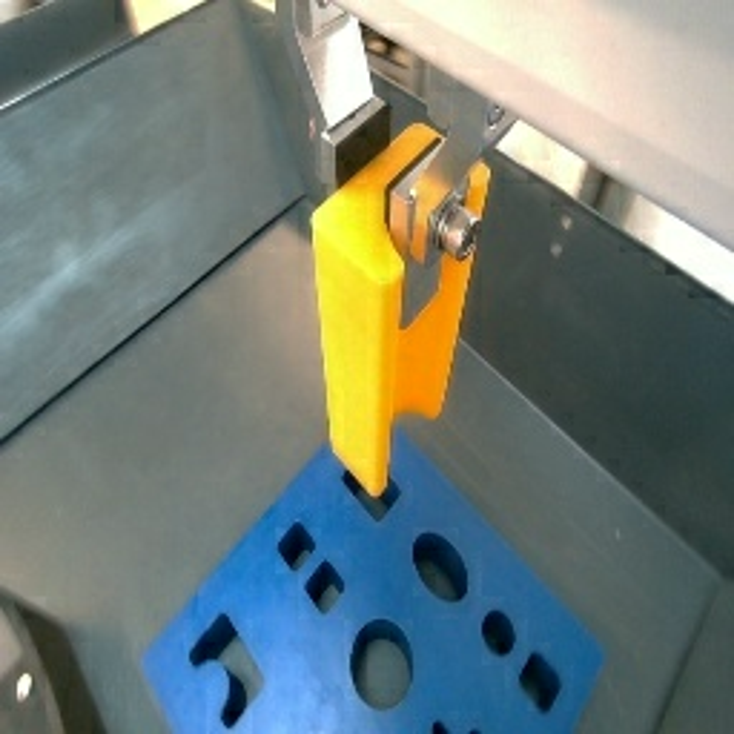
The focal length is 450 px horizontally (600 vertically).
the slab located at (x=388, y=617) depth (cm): 31.5
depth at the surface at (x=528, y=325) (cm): 41.6
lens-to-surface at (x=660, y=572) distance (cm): 36.8
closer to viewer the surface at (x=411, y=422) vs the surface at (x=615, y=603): surface at (x=615, y=603)
